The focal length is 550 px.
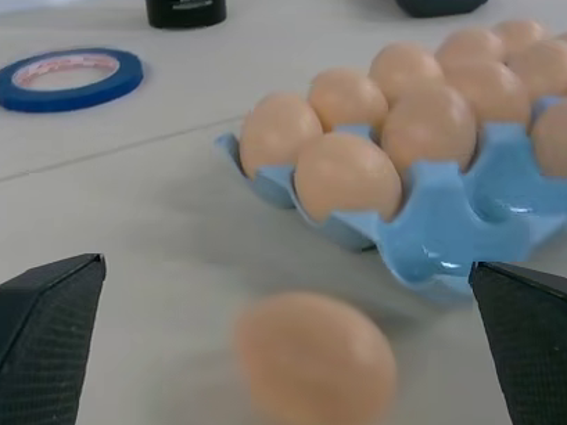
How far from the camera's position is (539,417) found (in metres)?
0.080

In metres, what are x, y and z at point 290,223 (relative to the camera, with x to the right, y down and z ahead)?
(0.003, 0.005, 0.255)

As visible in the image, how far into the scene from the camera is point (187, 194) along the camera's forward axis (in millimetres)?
275

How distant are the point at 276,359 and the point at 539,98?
0.198m

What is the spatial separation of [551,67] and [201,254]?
198mm

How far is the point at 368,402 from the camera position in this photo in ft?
0.485

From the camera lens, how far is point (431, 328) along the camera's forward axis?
7.72 inches

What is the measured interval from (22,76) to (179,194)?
0.227 m

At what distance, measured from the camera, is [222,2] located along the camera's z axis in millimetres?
529

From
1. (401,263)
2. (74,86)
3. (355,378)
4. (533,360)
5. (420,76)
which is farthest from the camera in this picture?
(74,86)

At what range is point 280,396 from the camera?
0.493ft

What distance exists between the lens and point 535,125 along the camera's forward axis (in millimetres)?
252

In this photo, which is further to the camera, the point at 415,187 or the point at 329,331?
the point at 415,187

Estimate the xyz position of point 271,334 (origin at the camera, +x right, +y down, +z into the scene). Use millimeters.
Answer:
(-4, 34, 153)

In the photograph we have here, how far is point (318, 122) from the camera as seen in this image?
9.79 inches

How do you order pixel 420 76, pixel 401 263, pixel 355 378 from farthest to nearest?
pixel 420 76, pixel 401 263, pixel 355 378

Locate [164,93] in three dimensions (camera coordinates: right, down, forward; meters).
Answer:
(-0.085, -0.085, 0.389)

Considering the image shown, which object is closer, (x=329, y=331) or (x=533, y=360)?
(x=533, y=360)

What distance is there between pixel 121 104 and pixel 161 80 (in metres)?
0.048

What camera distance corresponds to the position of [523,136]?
0.245 metres

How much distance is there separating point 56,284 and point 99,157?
0.807 feet

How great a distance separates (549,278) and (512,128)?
0.179 meters

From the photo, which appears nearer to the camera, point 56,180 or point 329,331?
point 329,331
